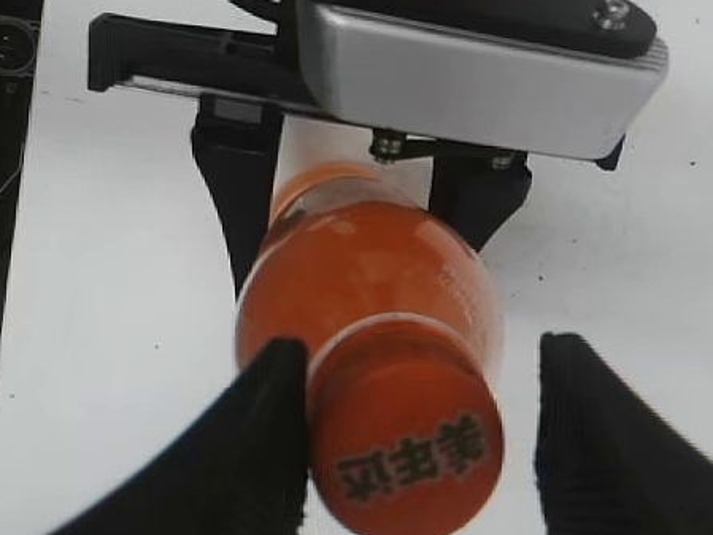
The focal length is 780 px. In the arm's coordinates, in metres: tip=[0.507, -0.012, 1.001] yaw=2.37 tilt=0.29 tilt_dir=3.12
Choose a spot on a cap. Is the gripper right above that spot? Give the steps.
Cap: at (405, 453)
Spot straight below the gripper: (429, 395)
Gap right in the picture ≈ -0.006 m
Gap up in the picture ≈ -0.004 m
Picture right, in the arm's axes = (cos(yaw), sin(yaw)) = (cos(2.37), sin(2.37)) = (-0.717, 0.697)
Picture up, in the arm's axes = (-sin(yaw), cos(yaw)) = (-0.697, -0.717)
Move = gap right × picture right + gap up × picture up = -0.006 × (-0.717, 0.697) + (-0.004) × (-0.697, -0.717) = (0.007, -0.001) m
Goal = tip + move = (0.507, -0.012) + (0.007, -0.001) = (0.514, -0.013) m
Distance to move = √(0.007² + (-0.001)²) = 0.007 m
Lined up (within 0.02 m)? 0.007 < 0.02, so yes
